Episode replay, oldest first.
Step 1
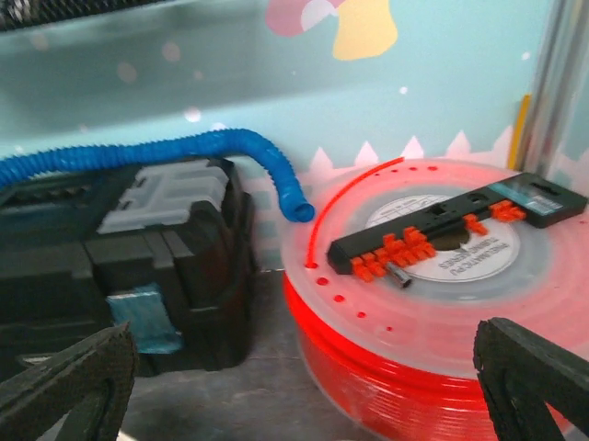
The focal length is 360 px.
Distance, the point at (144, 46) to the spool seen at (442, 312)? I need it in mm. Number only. 404
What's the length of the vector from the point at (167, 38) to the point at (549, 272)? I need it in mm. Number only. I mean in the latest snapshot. 437
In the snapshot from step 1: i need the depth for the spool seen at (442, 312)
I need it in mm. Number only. 276
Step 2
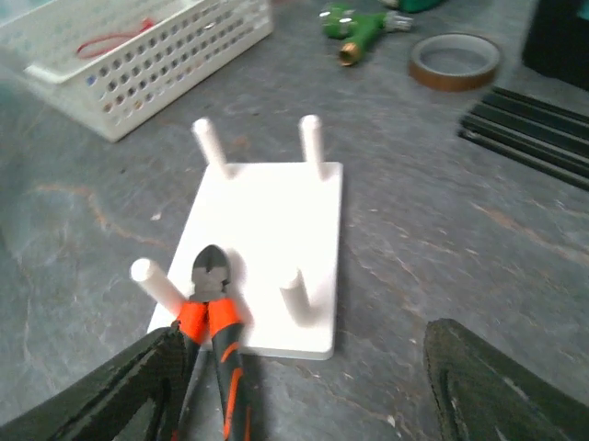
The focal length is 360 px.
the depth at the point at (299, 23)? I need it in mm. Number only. 500
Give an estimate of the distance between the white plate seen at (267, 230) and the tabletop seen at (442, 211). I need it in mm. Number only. 136
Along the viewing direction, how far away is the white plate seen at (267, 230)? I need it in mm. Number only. 275
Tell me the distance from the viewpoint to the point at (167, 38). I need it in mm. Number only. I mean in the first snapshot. 398
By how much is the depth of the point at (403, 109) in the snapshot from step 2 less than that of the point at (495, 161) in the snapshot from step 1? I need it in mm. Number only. 121
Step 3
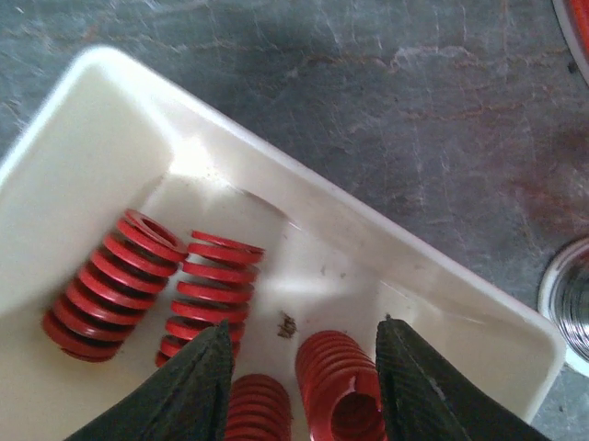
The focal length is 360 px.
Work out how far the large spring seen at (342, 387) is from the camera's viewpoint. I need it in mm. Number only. 108
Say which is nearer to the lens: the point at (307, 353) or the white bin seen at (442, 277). white bin seen at (442, 277)
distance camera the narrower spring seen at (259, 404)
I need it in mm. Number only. 136
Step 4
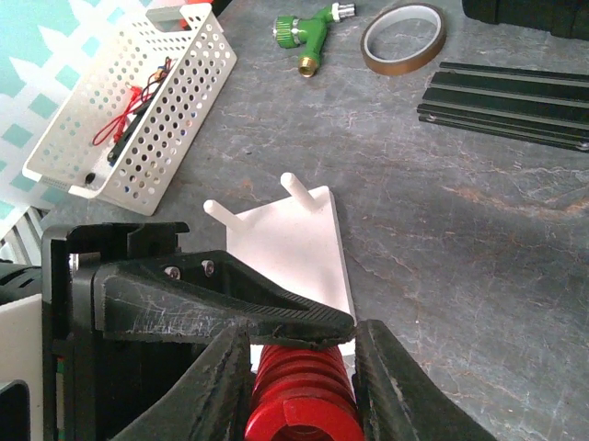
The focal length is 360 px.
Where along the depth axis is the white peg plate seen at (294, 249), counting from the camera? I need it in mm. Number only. 352
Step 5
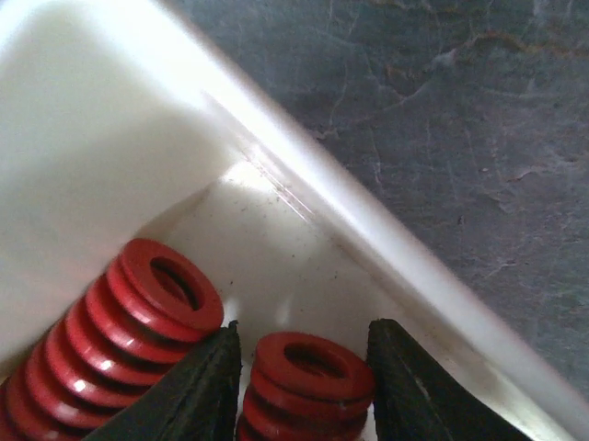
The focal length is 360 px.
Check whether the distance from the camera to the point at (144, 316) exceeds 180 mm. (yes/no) No
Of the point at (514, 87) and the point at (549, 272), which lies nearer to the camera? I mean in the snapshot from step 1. point at (549, 272)
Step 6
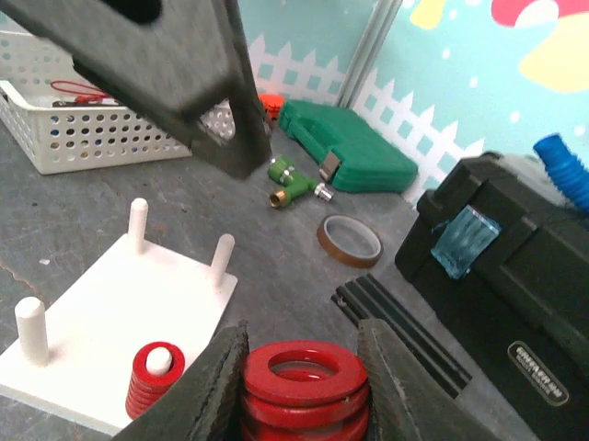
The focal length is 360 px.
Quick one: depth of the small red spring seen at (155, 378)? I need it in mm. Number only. 212
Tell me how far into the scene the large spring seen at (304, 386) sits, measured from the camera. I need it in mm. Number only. 76
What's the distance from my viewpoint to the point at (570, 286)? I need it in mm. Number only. 316
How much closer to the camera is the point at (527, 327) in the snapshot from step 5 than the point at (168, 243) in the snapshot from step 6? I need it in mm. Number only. 285
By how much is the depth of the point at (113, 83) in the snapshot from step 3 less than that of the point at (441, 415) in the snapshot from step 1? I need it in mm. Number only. 172
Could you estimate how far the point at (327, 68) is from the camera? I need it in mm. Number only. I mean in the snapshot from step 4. 450
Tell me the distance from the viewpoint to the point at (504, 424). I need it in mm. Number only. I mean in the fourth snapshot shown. 247
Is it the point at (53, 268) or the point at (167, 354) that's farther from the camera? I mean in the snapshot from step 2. point at (53, 268)
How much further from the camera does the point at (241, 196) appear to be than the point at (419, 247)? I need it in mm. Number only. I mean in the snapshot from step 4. 111
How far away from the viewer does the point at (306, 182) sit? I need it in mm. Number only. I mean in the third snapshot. 94
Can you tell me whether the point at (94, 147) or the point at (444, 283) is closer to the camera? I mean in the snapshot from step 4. point at (444, 283)
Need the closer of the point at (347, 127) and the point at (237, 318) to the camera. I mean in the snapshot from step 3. point at (237, 318)
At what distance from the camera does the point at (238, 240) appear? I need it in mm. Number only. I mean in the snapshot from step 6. 429
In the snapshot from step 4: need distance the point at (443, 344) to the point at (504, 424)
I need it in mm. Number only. 61
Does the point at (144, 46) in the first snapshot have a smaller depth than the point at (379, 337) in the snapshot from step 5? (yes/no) No
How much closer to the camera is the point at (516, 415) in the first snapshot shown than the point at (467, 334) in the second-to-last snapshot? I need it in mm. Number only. 23
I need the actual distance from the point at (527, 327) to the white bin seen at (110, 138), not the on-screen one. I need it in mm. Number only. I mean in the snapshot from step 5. 133
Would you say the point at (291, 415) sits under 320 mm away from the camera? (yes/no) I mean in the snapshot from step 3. Yes
